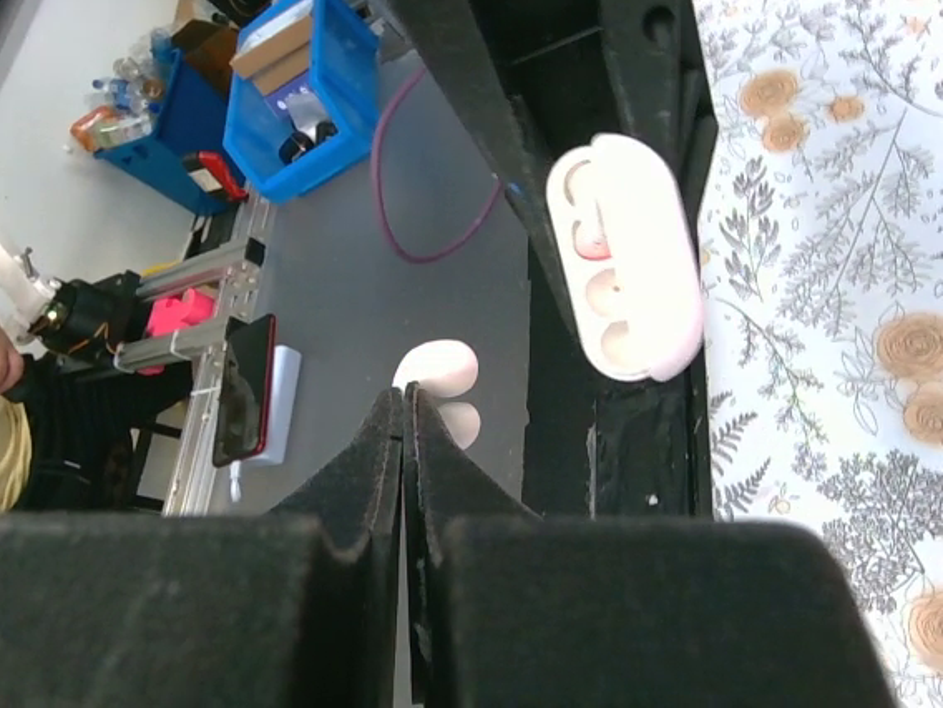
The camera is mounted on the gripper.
(1) Can you estimate how wide the charging case located at (616, 208) actually is (cm)? Roughly is fine.
Solution: Approximately 4 centimetres
(2) Give the true size of the charging case located at (616, 208) along its longest axis. Answer in cm. Roughly is fine.
Solution: Approximately 7 centimetres
(3) Give the depth of the charging case located at (616, 208) relative to the camera. Answer in cm. Roughly is fine.
Solution: Approximately 16 centimetres
